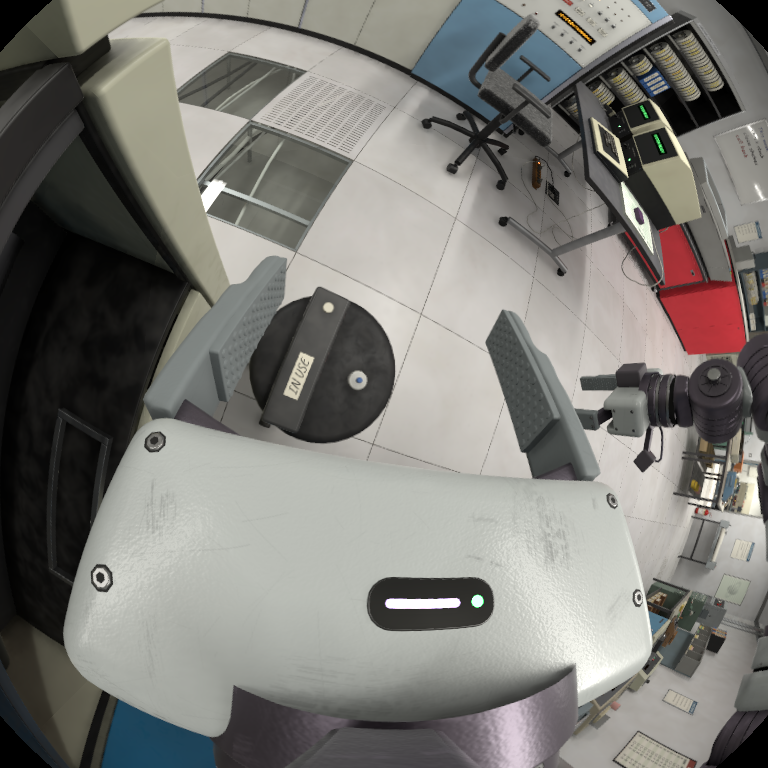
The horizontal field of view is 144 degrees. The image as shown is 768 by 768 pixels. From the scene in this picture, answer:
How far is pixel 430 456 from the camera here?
1360 mm

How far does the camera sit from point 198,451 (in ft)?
0.14

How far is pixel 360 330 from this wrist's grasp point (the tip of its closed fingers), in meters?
0.53

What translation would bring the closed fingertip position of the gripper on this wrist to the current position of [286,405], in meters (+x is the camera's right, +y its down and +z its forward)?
(-0.196, 0.082, 0.436)

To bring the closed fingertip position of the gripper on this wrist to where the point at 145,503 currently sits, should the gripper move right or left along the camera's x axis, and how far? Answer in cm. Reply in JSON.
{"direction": "left", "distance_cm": 4.0}

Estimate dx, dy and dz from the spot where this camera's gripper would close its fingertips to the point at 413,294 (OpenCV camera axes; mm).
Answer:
(128, -364, 1193)

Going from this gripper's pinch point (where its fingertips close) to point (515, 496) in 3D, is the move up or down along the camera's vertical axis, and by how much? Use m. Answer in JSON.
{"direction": "down", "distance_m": 0.060}

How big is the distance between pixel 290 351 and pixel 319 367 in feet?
0.22

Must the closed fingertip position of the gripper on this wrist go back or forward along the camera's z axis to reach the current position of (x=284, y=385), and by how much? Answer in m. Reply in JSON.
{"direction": "forward", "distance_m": 0.435}

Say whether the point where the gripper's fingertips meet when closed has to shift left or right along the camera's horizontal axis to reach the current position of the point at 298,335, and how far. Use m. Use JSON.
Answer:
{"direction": "left", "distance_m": 0.175}

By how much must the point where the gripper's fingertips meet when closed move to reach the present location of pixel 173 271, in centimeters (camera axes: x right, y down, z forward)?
(-30.1, -11.9, 19.9)

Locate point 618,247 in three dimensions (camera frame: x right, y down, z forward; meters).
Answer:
(2.290, -1.333, 2.159)

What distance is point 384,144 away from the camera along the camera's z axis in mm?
1290

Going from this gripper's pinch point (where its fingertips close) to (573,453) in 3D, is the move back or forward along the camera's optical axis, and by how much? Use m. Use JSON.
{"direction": "back", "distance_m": 0.059}

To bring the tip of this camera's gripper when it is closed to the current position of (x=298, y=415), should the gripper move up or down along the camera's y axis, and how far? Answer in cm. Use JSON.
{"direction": "down", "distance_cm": 10.2}

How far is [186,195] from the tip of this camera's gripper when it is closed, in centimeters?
26.6

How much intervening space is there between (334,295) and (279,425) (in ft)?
0.94

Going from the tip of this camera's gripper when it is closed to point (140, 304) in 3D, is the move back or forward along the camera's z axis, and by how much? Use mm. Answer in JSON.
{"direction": "forward", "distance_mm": 209}

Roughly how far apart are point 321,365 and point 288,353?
0.07 m

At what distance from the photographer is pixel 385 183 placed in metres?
1.29
